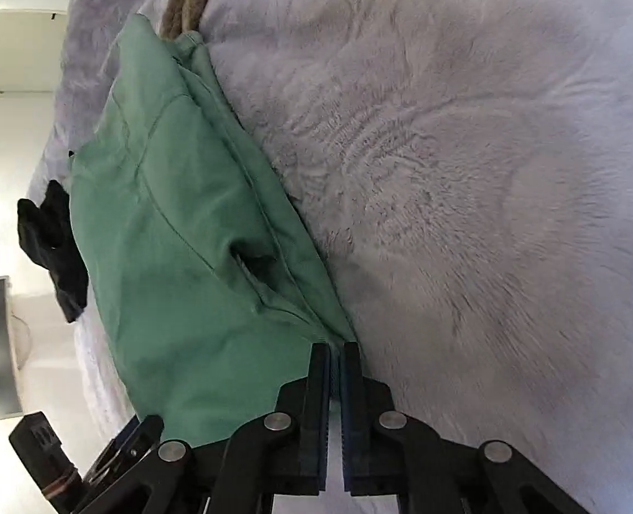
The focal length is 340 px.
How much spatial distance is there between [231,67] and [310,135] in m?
0.106

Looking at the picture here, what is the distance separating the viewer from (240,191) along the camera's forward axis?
152mm

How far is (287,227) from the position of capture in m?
0.146

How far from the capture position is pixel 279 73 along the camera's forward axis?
0.167 metres

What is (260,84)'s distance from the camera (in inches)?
7.03

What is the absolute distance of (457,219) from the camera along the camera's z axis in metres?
0.103

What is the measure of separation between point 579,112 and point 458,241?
0.196 feet

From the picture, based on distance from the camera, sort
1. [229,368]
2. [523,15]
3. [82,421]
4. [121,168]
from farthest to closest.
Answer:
[82,421] > [121,168] > [229,368] > [523,15]

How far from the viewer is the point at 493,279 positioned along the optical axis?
0.309 ft

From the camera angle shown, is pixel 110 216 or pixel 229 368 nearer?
pixel 229 368

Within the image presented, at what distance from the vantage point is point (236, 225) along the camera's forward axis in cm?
14.6

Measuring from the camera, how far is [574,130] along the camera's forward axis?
0.073 m

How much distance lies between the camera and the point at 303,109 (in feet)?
0.507

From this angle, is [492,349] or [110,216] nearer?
[492,349]

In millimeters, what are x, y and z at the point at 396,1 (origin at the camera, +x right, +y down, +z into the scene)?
(32, -109, 110)

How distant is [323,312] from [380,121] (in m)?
0.079

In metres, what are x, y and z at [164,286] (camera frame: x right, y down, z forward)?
(-0.087, 0.016, 0.179)

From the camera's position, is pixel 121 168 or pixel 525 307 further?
pixel 121 168

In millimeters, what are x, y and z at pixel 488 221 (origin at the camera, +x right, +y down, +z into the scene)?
(53, -11, 95)

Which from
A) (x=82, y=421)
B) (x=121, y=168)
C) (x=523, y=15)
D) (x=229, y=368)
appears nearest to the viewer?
(x=523, y=15)

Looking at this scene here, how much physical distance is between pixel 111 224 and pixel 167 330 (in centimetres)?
10.1

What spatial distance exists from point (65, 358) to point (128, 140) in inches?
64.79

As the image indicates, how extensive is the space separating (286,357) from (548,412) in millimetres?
103
